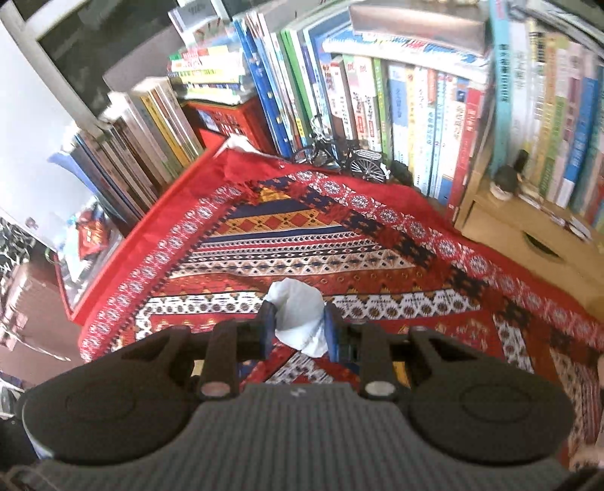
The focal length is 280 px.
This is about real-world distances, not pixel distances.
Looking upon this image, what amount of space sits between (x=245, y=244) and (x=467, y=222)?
340mm

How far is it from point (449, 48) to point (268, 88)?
27.3cm

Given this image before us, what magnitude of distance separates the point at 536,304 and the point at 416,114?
0.310 m

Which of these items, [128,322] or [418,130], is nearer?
[418,130]

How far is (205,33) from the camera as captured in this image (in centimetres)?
52.7

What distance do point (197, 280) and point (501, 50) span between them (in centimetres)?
51.1

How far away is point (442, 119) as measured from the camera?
0.942 ft

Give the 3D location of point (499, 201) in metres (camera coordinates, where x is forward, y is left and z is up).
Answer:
(0.283, -0.249, 0.048)

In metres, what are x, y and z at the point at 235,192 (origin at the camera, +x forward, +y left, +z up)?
(0.510, 0.117, 0.089)

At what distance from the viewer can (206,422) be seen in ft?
0.146

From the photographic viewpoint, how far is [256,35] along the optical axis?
0.304m

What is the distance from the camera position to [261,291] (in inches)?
15.45

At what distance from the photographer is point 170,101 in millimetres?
504

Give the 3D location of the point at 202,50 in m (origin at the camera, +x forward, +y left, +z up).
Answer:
(0.396, 0.171, 0.337)

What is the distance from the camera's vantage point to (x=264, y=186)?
507mm

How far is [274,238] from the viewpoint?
446mm

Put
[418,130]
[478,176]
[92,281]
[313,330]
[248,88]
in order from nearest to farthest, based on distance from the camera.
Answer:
[313,330] → [478,176] → [418,130] → [248,88] → [92,281]

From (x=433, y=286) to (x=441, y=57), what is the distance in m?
0.282

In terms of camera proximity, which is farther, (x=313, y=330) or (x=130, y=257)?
(x=130, y=257)

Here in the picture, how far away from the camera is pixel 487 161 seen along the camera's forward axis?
27.0 centimetres

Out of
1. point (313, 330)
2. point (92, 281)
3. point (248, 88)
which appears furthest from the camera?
point (92, 281)

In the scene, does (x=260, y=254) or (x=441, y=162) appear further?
(x=260, y=254)

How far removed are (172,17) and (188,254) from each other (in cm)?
61.8
